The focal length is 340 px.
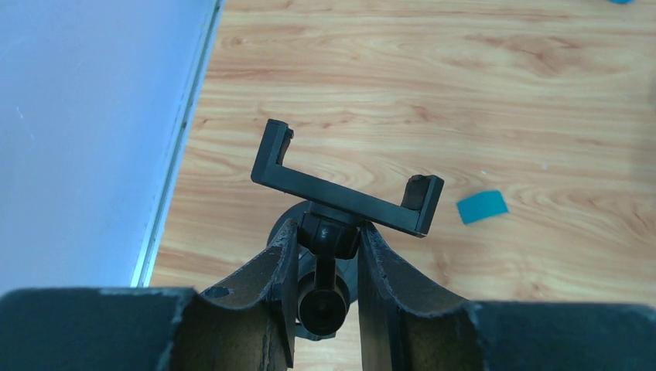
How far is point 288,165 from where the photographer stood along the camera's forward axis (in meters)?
0.399

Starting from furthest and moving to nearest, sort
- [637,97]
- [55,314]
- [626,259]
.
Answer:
[637,97], [626,259], [55,314]

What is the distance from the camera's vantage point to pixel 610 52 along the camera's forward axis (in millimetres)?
388

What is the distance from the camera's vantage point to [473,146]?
378mm

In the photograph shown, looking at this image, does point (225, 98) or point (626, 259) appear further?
point (225, 98)

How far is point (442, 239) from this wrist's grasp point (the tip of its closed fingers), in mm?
238

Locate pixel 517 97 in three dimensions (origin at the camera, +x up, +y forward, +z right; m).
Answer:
(0.106, 0.387, 0.213)

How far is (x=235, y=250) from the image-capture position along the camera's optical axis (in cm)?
37.9

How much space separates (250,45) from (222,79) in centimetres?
6.2

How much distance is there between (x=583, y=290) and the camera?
32.4 cm

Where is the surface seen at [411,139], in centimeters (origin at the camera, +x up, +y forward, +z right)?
(5.7, 38.9, 9.0)

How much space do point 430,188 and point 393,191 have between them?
0.246 metres

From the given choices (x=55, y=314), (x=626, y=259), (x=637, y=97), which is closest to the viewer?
(x=55, y=314)

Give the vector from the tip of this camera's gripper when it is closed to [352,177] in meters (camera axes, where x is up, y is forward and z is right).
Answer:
(0.030, 0.236, 0.022)

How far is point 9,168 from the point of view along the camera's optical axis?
27.7 centimetres

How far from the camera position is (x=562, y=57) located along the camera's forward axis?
1.291 feet

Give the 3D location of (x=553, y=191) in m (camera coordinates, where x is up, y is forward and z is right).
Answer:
(-0.003, 0.353, 0.234)

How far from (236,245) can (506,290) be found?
0.290 metres

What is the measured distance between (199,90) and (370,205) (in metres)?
0.397

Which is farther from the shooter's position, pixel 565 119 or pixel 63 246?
pixel 565 119

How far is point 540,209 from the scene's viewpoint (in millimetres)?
350

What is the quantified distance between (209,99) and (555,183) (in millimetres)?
425

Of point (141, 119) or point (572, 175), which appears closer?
point (572, 175)

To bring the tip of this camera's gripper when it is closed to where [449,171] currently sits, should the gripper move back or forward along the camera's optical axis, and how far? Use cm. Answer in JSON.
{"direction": "forward", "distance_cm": 22.3}

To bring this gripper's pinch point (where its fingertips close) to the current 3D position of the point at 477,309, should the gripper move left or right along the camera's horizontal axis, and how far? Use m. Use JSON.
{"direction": "right", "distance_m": 0.017}

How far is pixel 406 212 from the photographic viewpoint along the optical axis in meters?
0.130

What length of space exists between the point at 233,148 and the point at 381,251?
0.346m
